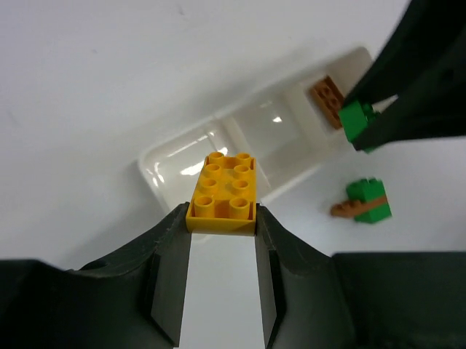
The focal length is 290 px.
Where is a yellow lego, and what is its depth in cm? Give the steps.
Position in the image: (222, 205)
Opposite edges: (194, 191), (254, 194)
Apparent size = sqrt((254 - 194)**2 + (194 - 191)**2) = 60 px
True size ~ 3.0 cm
Distance = focal length * true size / apparent size = 290 * 3.0 / 60 = 14.5 cm
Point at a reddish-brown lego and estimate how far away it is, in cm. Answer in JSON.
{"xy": [324, 92], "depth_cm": 35.7}
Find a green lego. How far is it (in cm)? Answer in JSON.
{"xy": [365, 190], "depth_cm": 34.3}
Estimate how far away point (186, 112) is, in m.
0.316
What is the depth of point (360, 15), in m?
0.387
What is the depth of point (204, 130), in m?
0.318
